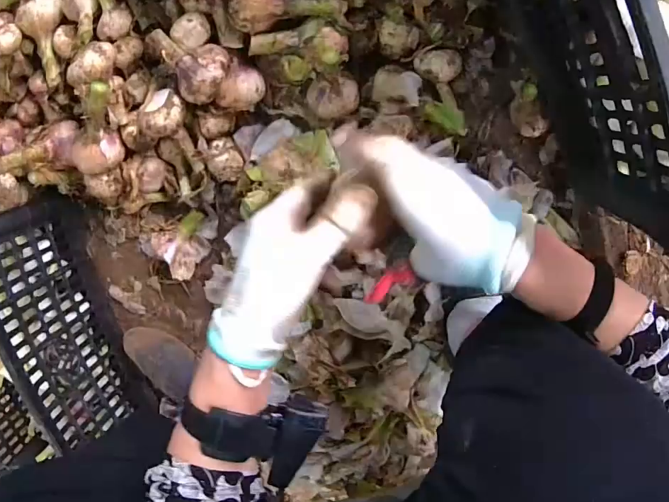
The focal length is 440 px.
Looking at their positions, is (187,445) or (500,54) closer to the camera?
(187,445)

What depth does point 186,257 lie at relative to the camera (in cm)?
54.7

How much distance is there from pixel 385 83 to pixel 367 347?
300mm

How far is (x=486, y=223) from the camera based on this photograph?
264 millimetres

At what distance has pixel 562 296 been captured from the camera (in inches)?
10.46

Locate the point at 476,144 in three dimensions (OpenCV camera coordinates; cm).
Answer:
(16.7, -12.2, 48.0)

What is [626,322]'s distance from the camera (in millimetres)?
260

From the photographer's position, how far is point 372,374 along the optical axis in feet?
1.648

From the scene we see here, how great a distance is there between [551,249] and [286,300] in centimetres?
17.9

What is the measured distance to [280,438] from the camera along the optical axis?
0.283 m

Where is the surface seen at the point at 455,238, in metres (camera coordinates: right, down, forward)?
(0.076, -0.007, 0.266)

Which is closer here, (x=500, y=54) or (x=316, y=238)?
(x=316, y=238)

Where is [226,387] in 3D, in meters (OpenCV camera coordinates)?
(-0.068, 0.087, 0.260)

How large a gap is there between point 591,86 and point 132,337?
0.625 meters

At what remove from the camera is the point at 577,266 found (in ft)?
0.878

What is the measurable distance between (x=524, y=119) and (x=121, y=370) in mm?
657

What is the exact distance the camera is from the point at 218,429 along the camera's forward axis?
10.21 inches

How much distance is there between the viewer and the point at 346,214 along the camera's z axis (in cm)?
26.5

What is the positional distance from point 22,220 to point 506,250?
546mm

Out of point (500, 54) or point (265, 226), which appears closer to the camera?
point (265, 226)

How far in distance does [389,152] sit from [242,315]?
0.459ft
